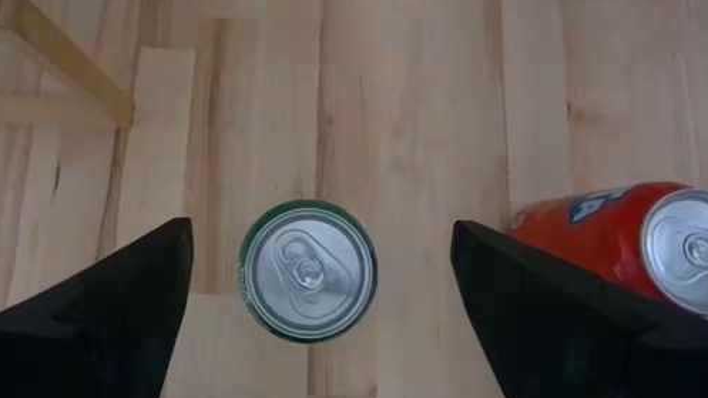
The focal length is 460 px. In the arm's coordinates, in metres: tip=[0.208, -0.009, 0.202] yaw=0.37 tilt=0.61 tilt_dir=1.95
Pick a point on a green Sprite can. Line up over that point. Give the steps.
Green Sprite can: at (306, 267)
Spot straight below the gripper: (318, 265)
Offset right in the image ≈ -0.005 m
Offset up in the image ≈ -0.001 m
Image right, in the arm's axes = (cos(yaw), sin(yaw)) = (cos(0.37), sin(0.37)) = (0.932, 0.362)
Image up, in the arm's axes = (-sin(yaw), cos(yaw)) = (-0.362, 0.932)
Move = offset right × image right + offset up × image up = -0.005 × (0.932, 0.362) + (-0.001) × (-0.362, 0.932) = (-0.004, -0.003) m
New position = tip + move = (0.208, -0.009) + (-0.004, -0.003) = (0.204, -0.012) m
Length of the move = √((-0.004)² + (-0.003)²) = 0.005 m
Lined up to begin with (within 0.02 m)? 0.005 < 0.02, so yes
